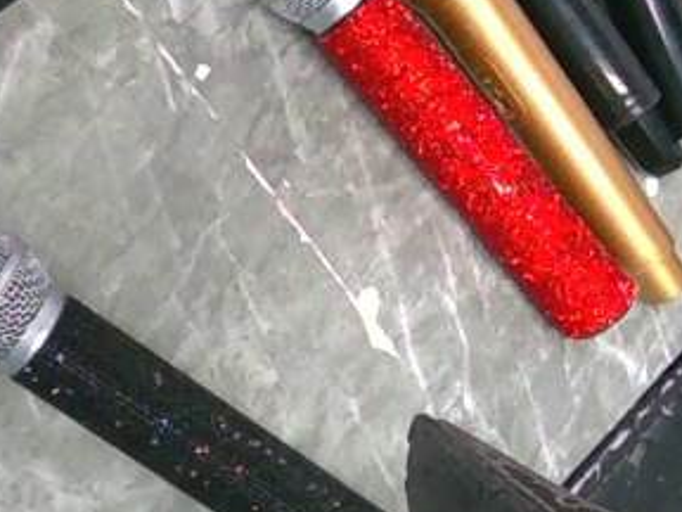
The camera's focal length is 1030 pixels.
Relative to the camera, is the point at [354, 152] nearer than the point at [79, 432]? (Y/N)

N

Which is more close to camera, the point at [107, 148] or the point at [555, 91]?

Looks like the point at [107, 148].

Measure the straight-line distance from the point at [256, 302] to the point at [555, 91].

About 169 millimeters.

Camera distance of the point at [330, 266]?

Somewhere near 463 millimeters.

